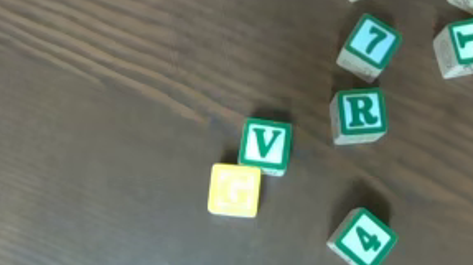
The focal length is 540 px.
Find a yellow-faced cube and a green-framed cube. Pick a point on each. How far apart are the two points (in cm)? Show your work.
Yellow-faced cube: at (234, 178), depth ≈ 33.2 cm
Green-framed cube: at (264, 153), depth ≈ 33.5 cm
Gap in the image plane ≈ 2.4 cm
Depth gap = 33.5 - 33.2 = 0.3 cm
Distance = √(gap in the image plane² + depth gap²) = √(2.4² + 0.3²) = 2.4 cm
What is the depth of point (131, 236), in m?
0.353
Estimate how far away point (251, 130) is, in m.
0.337
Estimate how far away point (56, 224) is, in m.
0.351
